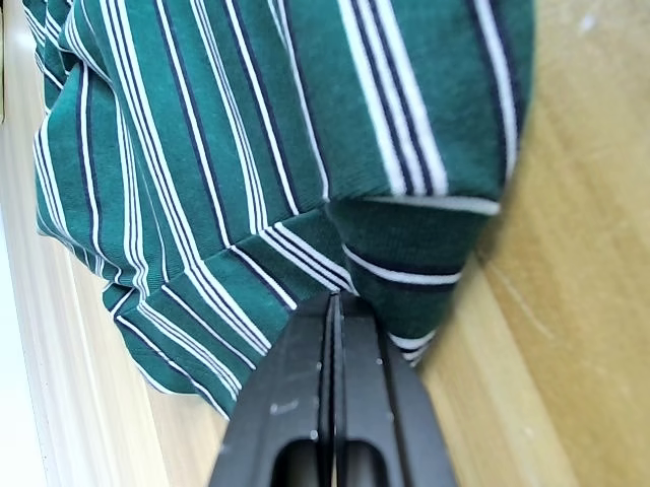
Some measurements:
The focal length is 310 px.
Prompt: How far away from the viewer does point (484, 285) sit?
Response: 8.4 centimetres, roughly.

Prompt: distance from point (611, 425) to point (590, 294)?
Response: It's about 3.0 centimetres.

Prompt: In this picture, how far from the camera is point (611, 425)?
Response: Maybe 6.9 centimetres.

